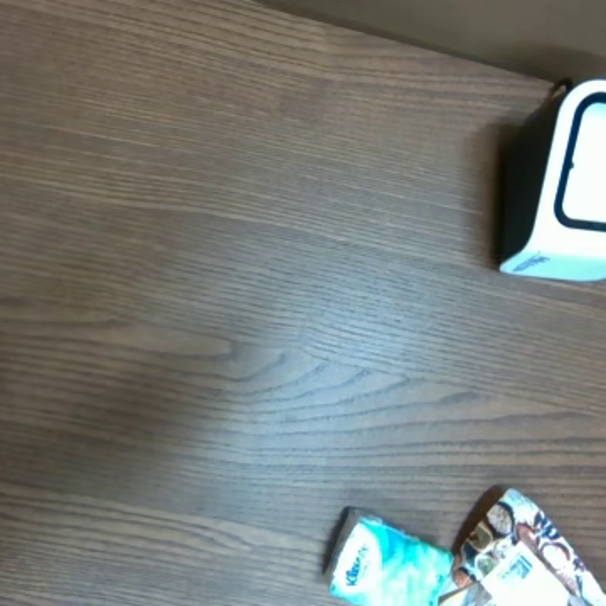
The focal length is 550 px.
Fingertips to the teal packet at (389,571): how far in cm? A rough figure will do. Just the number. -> 31
